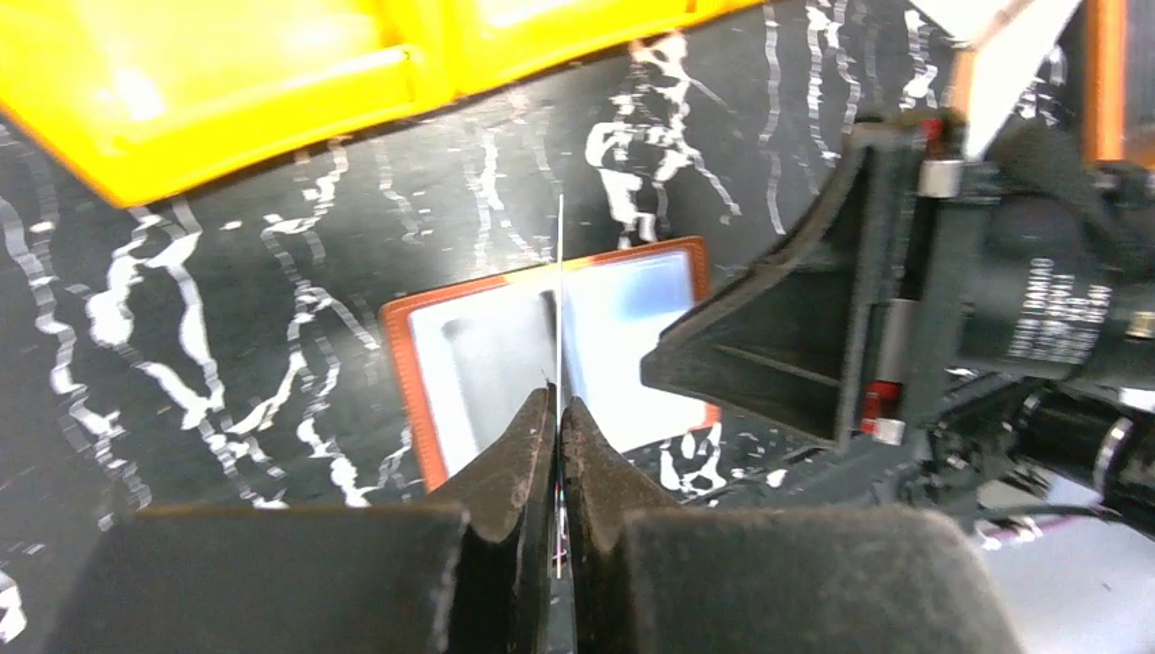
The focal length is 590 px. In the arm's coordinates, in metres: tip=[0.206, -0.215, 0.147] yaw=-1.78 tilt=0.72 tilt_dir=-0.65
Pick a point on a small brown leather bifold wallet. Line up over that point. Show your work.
Small brown leather bifold wallet: pixel (507, 333)
Where the gripper would land: (464, 313)
Offset right in the image ≈ 0.020 m
Offset up in the image ≈ -0.010 m
Image right, in the arm's axes = (cos(yaw), sin(yaw)) = (cos(-1.78), sin(-1.78)) = (-0.208, -0.978)
Image up, in the arm's axes = (-sin(yaw), cos(yaw)) = (0.978, -0.208)
Move = offset right · image right + offset up · image up = 0.020 · (-0.208, -0.978) + (-0.010) · (0.978, -0.208) = (-0.014, -0.017) m
Target = tip + move = (0.206, -0.215) + (-0.014, -0.017) = (0.192, -0.232) m
Length of the move = √((-0.014)² + (-0.017)²) = 0.022 m
Already lined up (within 0.02 m)? 0.022 ≥ 0.02, so no
